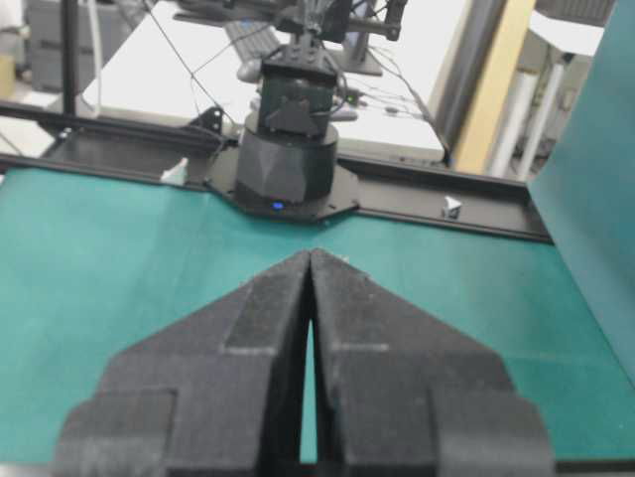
farther from lens, the point at (445, 110) or the point at (616, 68): point at (445, 110)
farther from lens, the point at (202, 438) or the point at (434, 250): point at (434, 250)
farther from lens, the point at (87, 159) or the point at (104, 253): point at (87, 159)
the point at (430, 393) depth (inches): 3.1
